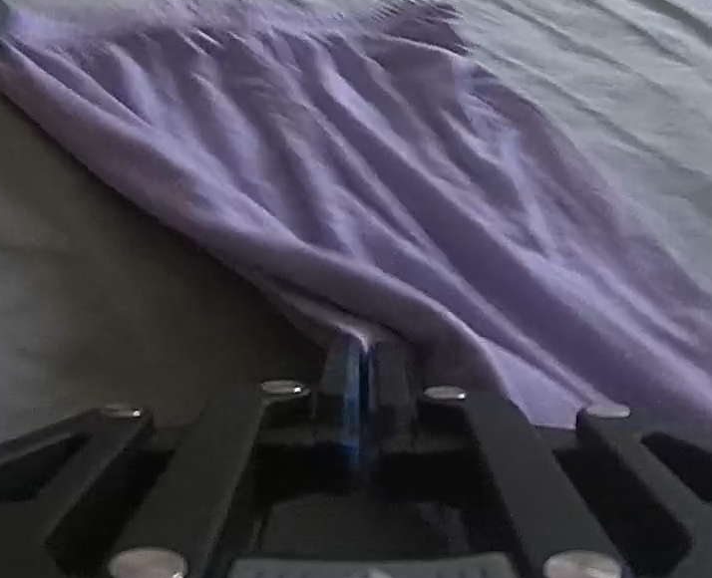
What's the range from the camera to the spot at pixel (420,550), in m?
About 0.148 meters.
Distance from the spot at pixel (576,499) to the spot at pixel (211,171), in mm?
roughly 188 millimeters
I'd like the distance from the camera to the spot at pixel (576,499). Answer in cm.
I'd estimate 7.1 centimeters.
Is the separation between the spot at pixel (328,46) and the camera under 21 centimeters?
no
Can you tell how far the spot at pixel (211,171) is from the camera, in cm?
Looks like 23.6 centimeters.
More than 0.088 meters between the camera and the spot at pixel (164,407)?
yes
